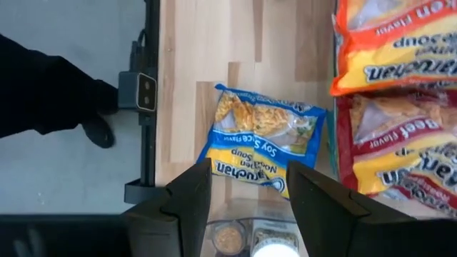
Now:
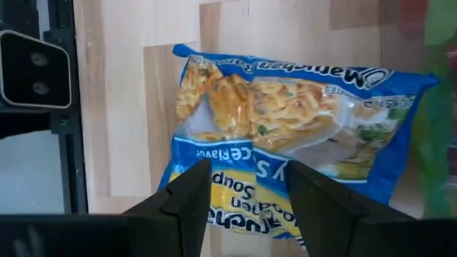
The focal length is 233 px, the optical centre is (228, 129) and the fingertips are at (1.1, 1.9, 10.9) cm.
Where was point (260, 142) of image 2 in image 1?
[256, 132]
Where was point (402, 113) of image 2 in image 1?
[313, 123]
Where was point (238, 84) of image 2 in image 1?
[248, 106]
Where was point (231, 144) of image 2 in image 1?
[243, 134]
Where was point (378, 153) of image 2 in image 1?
[308, 141]
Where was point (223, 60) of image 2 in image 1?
[241, 93]
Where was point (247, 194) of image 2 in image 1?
[248, 158]
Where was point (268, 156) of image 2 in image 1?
[260, 138]
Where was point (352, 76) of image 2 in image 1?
[297, 107]
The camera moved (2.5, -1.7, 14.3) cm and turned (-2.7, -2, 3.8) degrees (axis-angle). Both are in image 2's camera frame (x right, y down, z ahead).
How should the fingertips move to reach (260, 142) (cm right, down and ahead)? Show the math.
Match in image 1: (256, 132)
Lens distortion: small
Corrected for the turn = (256, 132) rotated by (2.7, 2, -3.8) degrees = (264, 119)
Parallax in y = 119 - 142 = -23 px
Pixels from centre = 119 - 129 = -10 px
Depth = (focal length * move down - pixels from centre * move ahead) / parallax = (233 * (-1.7) - (-10) * 14.3) / (-23) = (-396.1 - (-143)) / (-23) = -253.1 / (-23) = 11.0 cm
Right of the camera = (x - centre x) * depth / focal length = (260 - 228) * 11.0 / 233 = 1.5 cm
Down from the camera = (y - centre y) * depth / focal length = (142 - 129) * 11.0 / 233 = 0.6 cm
Offset = (right, down, depth) - fingertips = (1.5, 0.6, 11.0) - (1.1, 1.9, 10.9) = (0.4, -1.3, 0.1) cm
Between the fingers? maybe
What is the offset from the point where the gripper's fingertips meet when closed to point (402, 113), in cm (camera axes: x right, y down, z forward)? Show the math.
Match in image 1: (313, 123)
Lens distortion: small
Corrected for the turn = (313, 123) rotated by (2.7, 2, -3.8) degrees = (322, 106)
Parallax in x = 322 - 402 = -80 px
Pixels from centre = 322 - 228 = 94 px
Depth = (focal length * move right - pixels from centre * move ahead) / parallax = (233 * 2.5 - 94 * 14.3) / (-80) = (582.5 - 1344.2) / (-80) = -761.7 / (-80) = 9.5 cm
Right of the camera = (x - centre x) * depth / focal length = (402 - 228) * 9.5 / 233 = 7.1 cm
Down from the camera = (y - centre y) * depth / focal length = (113 - 129) * 9.5 / 233 = -0.7 cm
Offset = (right, down, depth) - fingertips = (7.1, -0.7, 9.5) - (1.1, 1.9, 10.9) = (6.0, -2.6, -1.4) cm
Between the fingers? no
